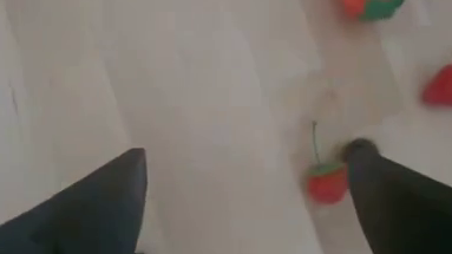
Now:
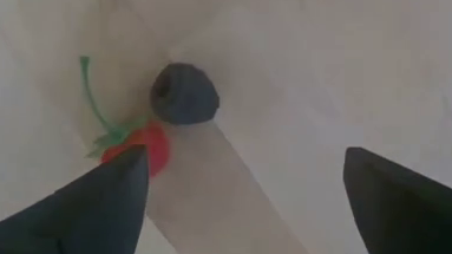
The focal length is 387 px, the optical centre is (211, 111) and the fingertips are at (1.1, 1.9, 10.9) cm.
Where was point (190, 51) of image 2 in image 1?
[368, 133]
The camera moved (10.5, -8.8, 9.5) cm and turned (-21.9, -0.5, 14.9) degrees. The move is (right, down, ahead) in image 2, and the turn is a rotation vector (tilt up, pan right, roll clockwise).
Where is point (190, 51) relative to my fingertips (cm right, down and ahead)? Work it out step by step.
Match in image 1: (368, 133)
Lens distortion: small
Without the rotation = (368, 133) rotated by (21.9, 0.5, -14.9) degrees = (364, -65)
Disparity in x = 364 − 190 = 174 px
Pixels from centre = 364 − 211 = 153 px
Depth = (focal length × move right − pixels from centre × move ahead) ÷ disparity = (387 × 10.5 − 153 × 9.5) ÷ 174 = (4063.5 − 1453.5) ÷ 174 = 2610 ÷ 174 = 15.0 cm
Right of the camera = (x − centre x) × depth ÷ focal length = (190 − 211) × 15.0 ÷ 387 = -0.8 cm
Down from the camera = (y − centre y) × depth ÷ focal length = (51 − 111) × 15.0 ÷ 387 = -2.3 cm
Offset = (right, down, depth) − fingertips = (-0.8, -2.3, 15.0) − (1.1, 1.9, 10.9) = (-1.9, -4.2, 4.1) cm
If I closed now, would that point be between the fingertips? no
